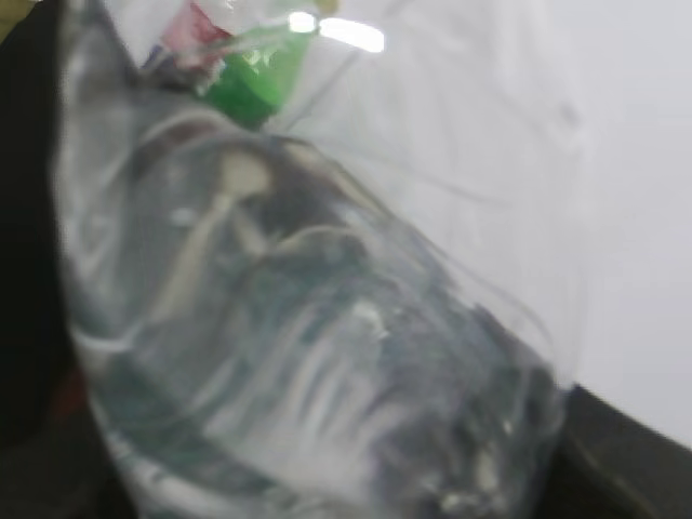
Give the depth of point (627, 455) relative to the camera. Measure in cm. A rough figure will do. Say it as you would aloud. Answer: Seven centimetres
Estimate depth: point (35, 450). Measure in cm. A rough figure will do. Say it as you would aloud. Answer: Seven centimetres
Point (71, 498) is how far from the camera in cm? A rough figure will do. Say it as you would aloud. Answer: Six centimetres
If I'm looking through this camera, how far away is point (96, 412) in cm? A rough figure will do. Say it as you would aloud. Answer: Eight centimetres
